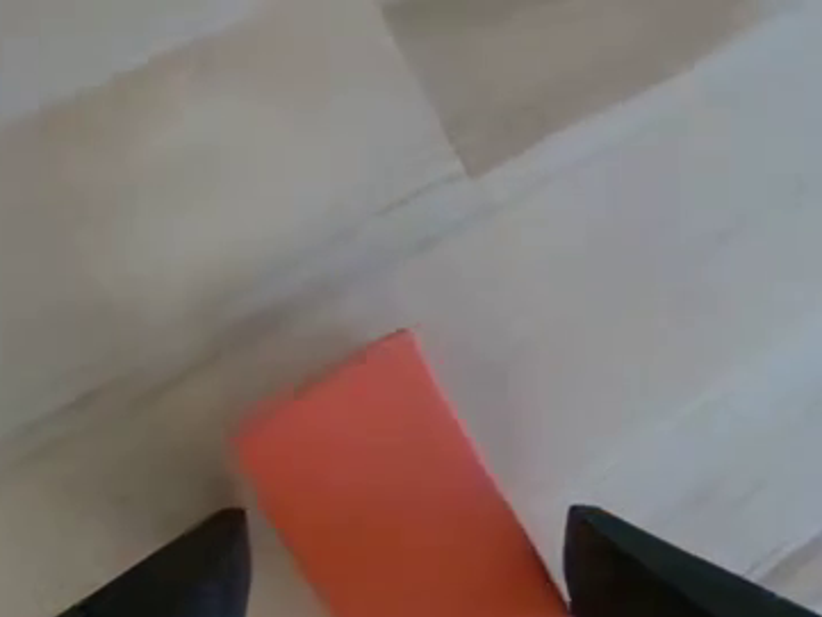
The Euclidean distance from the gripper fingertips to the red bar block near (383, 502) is 0.013 meters.
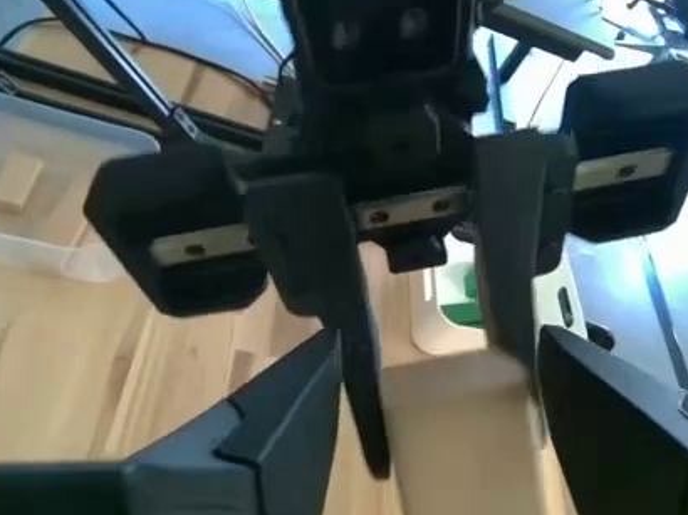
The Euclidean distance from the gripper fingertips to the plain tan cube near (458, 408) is 0.014 meters.
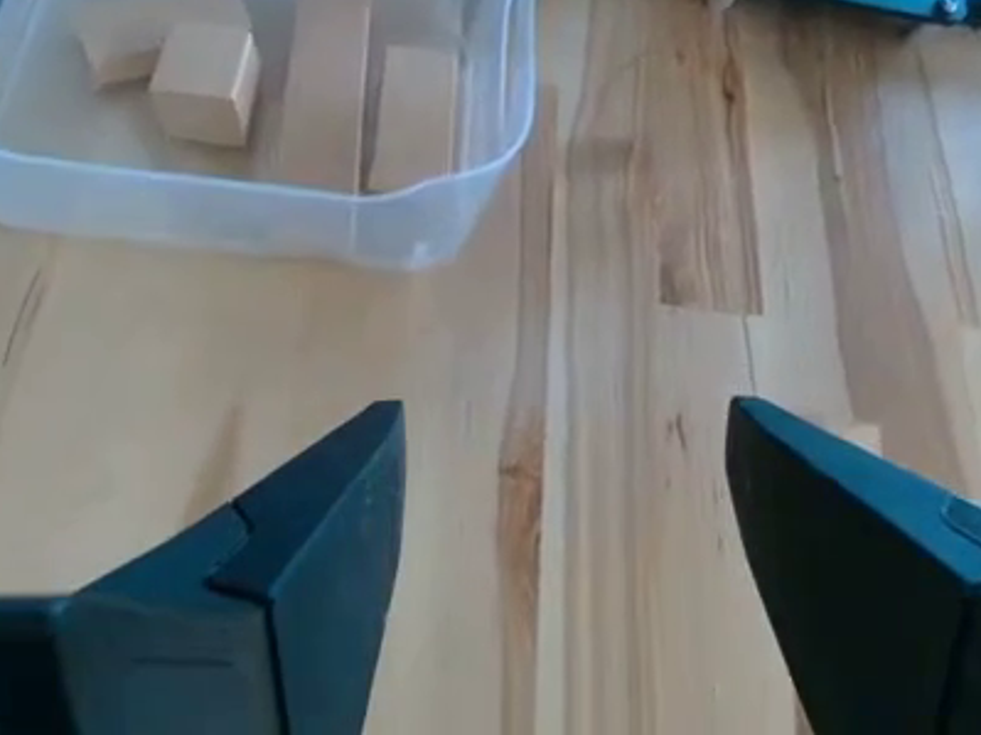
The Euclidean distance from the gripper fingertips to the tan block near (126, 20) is 0.270 meters.
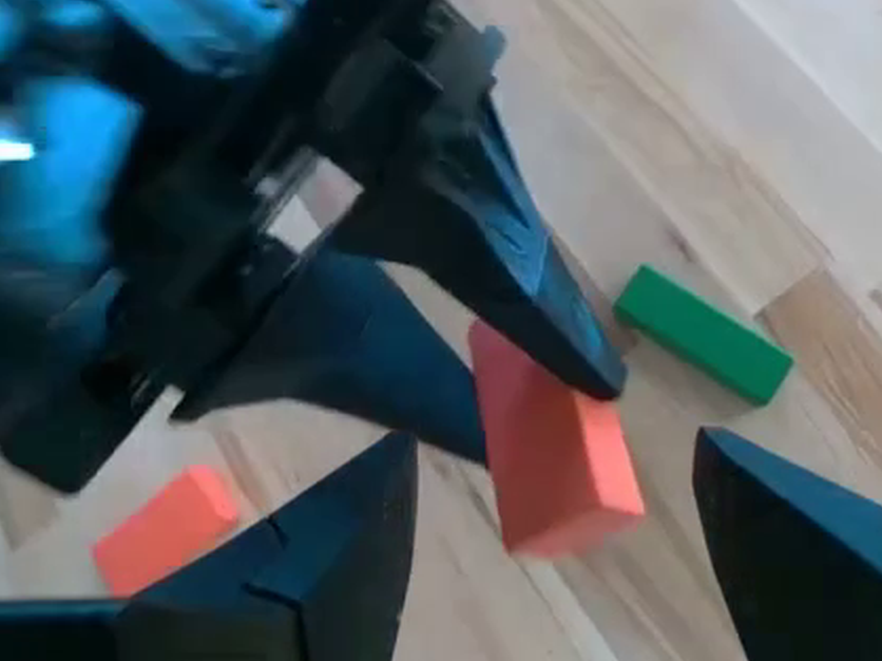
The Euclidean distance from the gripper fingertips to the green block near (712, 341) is 0.192 meters.
